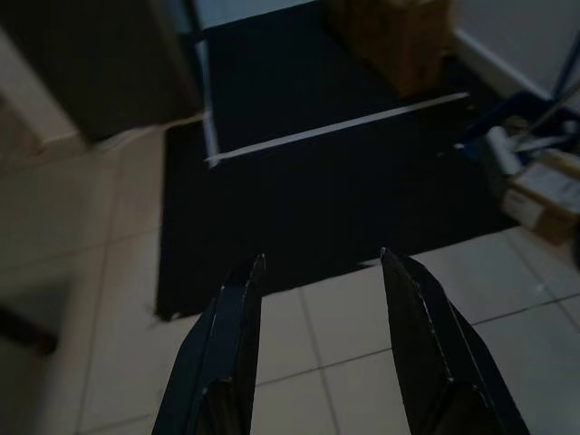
Give me the range from the camera to the spot at pixel (x=524, y=74).
a. 204.0cm
b. 112.8cm
Answer: b.
How far is it from the spot at pixel (x=345, y=368) over to the spot at pixel (x=220, y=403)?
a. 75.7cm
b. 52.5cm
c. 109.1cm
Answer: a.
Give the depth of the spot at pixel (x=488, y=227) relative to the camera.
a. 60.5cm
b. 92.0cm
Answer: b.
Does the spot at pixel (x=345, y=368) lie farther from the camera than the spot at pixel (x=151, y=234)?
a. No
b. Yes
Answer: a.
quick q: the spot at pixel (x=163, y=314) farther from cam than the spot at pixel (x=220, y=403)?
a. No
b. Yes
Answer: b.
